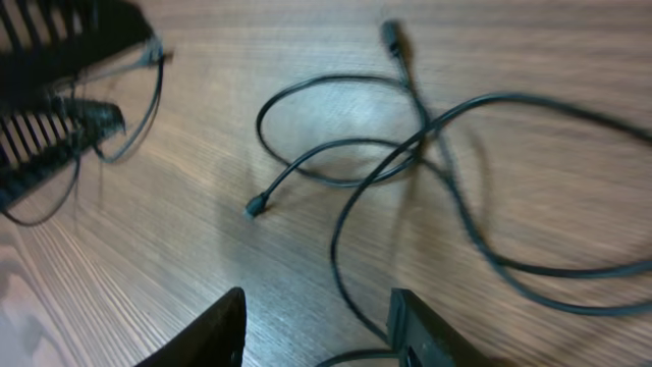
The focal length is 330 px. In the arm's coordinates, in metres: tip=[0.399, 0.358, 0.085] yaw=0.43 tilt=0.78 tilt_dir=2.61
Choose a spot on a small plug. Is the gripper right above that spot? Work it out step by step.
Small plug: at (255, 208)
Going straight down, the gripper lands at: (409, 277)
Offset right in the image ≈ -0.103 m
Offset up in the image ≈ 0.041 m
Image right, in the arm's axes = (cos(yaw), sin(yaw)) = (cos(0.43), sin(0.43)) = (0.909, 0.417)
Image up, in the arm's axes = (-sin(yaw), cos(yaw)) = (-0.417, 0.909)
Move = offset right · image right + offset up · image up = -0.103 · (0.909, 0.417) + 0.041 · (-0.417, 0.909) = (-0.111, -0.006) m
New position = tip + move = (0.399, 0.358) + (-0.111, -0.006) = (0.288, 0.352) m
Distance to move = √((-0.111)² + (-0.006)²) = 0.111 m
Lined up (within 0.02 m)? 0.111 ≥ 0.02, so no
